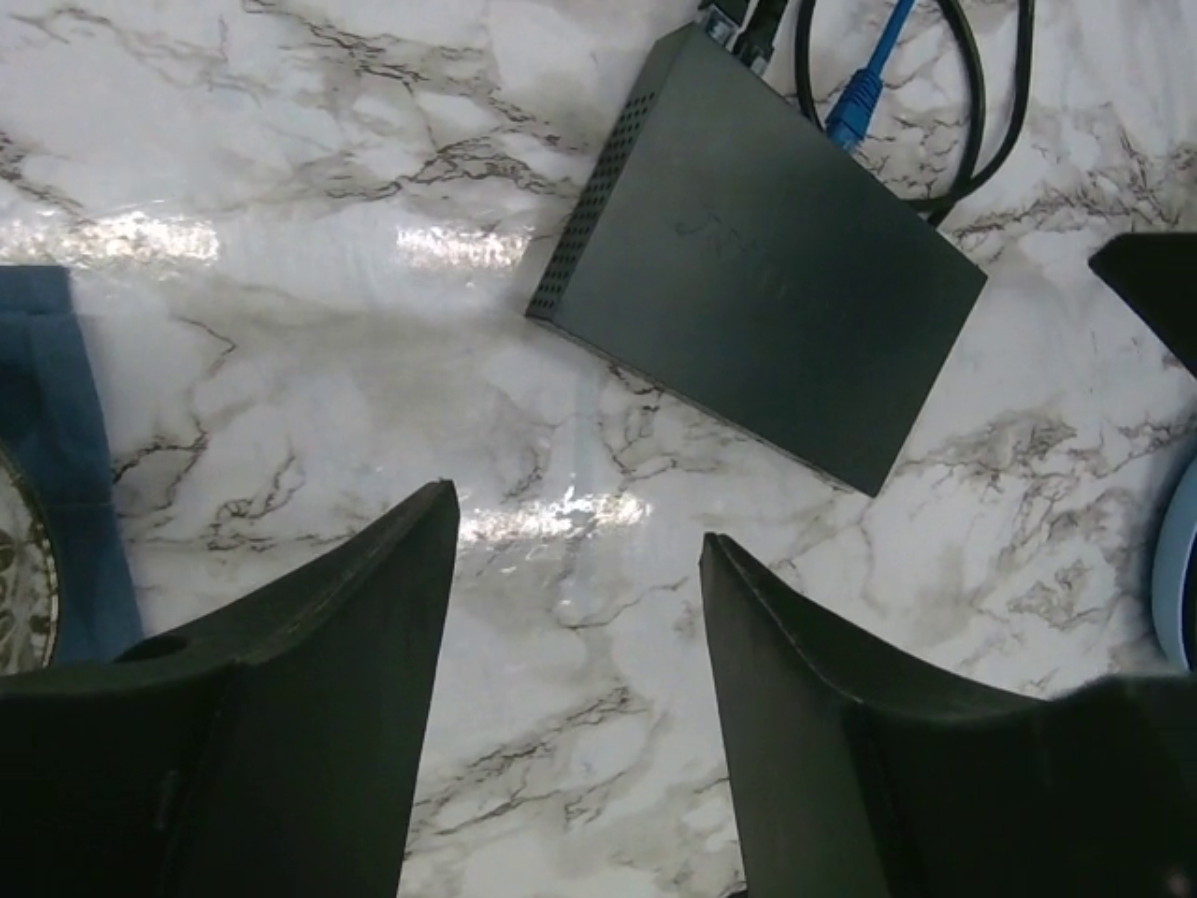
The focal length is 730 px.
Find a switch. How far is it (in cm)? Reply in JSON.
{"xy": [758, 253], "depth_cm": 24.3}
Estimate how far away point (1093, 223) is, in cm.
36.5
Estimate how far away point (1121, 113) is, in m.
0.36
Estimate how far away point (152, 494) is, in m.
0.20
